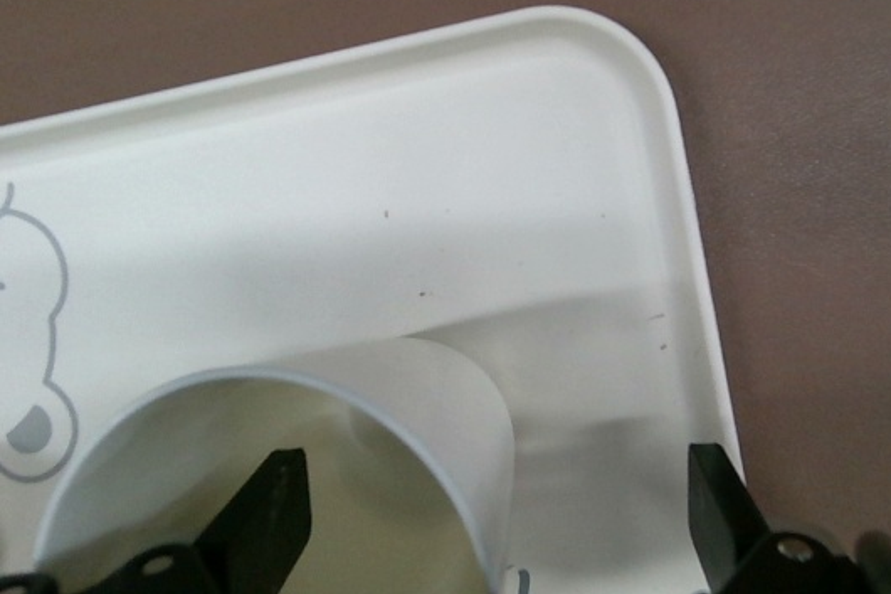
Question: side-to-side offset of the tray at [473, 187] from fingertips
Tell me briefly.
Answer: Looks like 0.3in left.

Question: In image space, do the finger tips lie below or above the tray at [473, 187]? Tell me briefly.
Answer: The finger tips appear below the tray at [473, 187] in the picture.

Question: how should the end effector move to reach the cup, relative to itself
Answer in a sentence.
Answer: You'd move 0.6in left, 1.1in up and 1.8in back.

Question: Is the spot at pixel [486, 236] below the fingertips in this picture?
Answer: No.

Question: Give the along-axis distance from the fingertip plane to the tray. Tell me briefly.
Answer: 1.0in.

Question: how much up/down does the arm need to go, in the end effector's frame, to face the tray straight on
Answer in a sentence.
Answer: I'd say 2.6in up.

